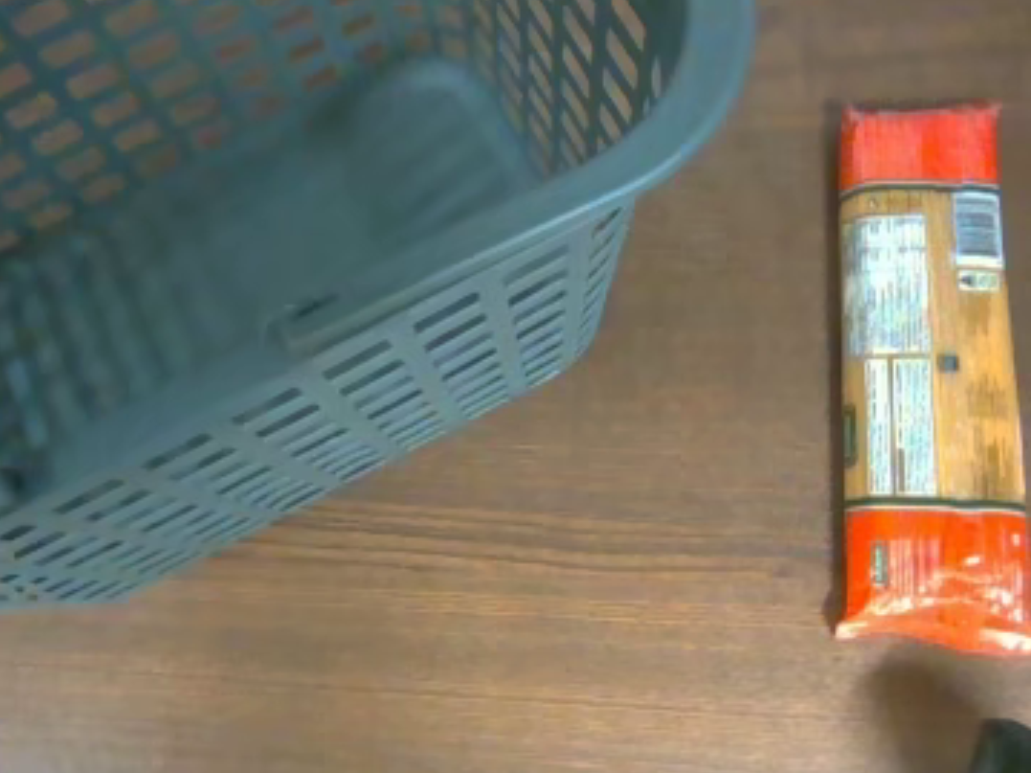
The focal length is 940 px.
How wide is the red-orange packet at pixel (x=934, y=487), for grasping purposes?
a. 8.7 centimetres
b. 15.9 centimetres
a
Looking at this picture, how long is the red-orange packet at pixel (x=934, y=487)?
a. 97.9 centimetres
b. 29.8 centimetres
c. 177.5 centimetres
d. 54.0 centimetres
b
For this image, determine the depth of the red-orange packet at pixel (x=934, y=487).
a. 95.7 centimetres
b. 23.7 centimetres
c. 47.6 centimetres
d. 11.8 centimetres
c
